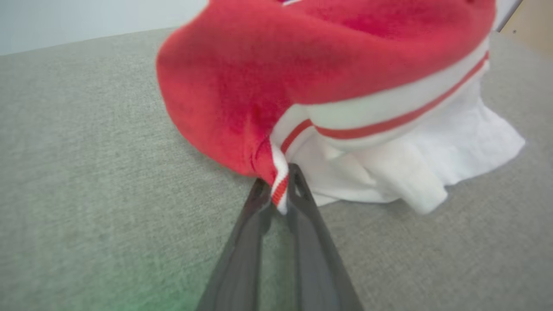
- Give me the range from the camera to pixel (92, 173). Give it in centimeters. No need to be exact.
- 9 cm
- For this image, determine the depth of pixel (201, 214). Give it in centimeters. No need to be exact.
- 9 cm
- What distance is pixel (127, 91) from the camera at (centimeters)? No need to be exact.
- 13 cm
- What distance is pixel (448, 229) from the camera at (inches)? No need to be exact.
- 4 in
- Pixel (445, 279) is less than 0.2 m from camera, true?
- Yep
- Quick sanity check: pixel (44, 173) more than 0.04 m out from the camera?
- Yep
